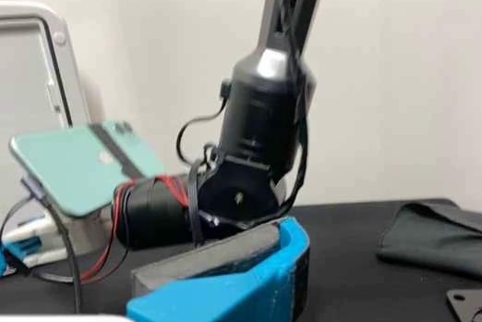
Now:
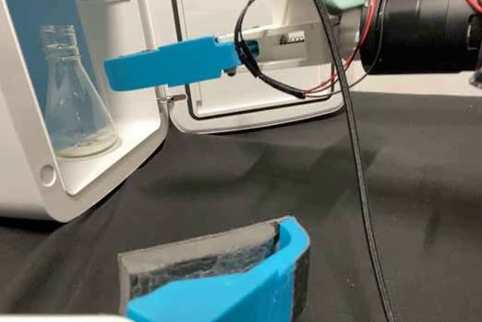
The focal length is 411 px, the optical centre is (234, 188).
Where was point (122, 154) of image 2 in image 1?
out of view
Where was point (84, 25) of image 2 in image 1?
out of view
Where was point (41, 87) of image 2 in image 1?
out of view
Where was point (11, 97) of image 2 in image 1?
out of view
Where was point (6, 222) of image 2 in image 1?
out of view
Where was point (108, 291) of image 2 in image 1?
out of view
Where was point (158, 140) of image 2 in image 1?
out of view
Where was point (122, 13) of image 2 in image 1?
out of view
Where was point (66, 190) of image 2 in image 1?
out of view
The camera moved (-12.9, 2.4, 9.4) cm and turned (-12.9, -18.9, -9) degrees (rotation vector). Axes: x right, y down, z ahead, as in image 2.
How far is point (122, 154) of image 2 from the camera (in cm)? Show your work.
Match in image 1: out of view, so can't triangulate
Depth: about 45.2 cm
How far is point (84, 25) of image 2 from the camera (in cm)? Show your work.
Match in image 1: out of view, so can't triangulate
Depth: about 49.8 cm
